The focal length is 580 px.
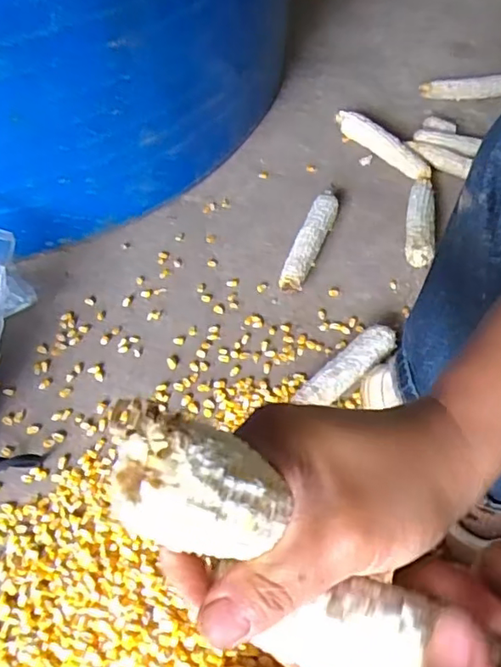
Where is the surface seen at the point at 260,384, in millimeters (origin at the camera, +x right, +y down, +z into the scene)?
(12, 62, 705)

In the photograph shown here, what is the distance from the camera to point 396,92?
107.2 centimetres

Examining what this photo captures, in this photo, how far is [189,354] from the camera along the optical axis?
28.76 inches

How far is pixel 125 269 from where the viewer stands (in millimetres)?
803

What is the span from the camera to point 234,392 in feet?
2.30

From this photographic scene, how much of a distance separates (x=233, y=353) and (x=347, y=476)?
1.786ft

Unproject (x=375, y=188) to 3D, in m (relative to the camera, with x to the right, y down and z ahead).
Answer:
(0.197, -0.227, 0.907)

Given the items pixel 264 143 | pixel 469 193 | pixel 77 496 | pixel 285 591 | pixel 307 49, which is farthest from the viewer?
pixel 307 49

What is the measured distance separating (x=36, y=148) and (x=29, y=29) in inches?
5.45

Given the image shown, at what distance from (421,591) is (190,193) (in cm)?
76.3

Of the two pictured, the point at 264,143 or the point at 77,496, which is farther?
the point at 264,143

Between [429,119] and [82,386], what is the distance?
715mm

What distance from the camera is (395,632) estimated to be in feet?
0.59

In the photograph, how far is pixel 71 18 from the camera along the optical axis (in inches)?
23.28

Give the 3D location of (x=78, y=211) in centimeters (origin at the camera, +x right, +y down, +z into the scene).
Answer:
(-22.9, -16.2, 77.5)

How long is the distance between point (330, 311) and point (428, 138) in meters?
0.38

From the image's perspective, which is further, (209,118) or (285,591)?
(209,118)

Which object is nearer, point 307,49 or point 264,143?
point 264,143

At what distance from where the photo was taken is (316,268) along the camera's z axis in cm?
80.7

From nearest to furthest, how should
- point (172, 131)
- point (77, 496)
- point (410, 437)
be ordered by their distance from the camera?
point (410, 437) → point (77, 496) → point (172, 131)

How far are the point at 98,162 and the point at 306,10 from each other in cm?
66.8

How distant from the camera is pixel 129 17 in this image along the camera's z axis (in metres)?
0.63

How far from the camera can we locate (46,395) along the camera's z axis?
69.6 cm
